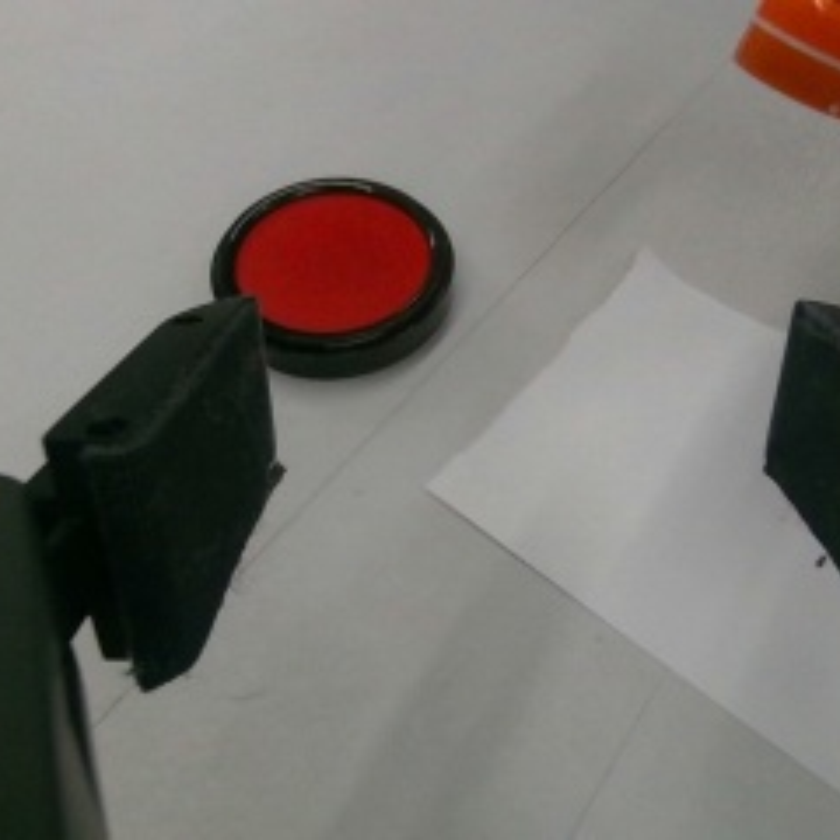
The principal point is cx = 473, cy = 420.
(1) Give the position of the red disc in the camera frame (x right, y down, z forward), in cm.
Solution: (-4.0, -4.8, 22.0)
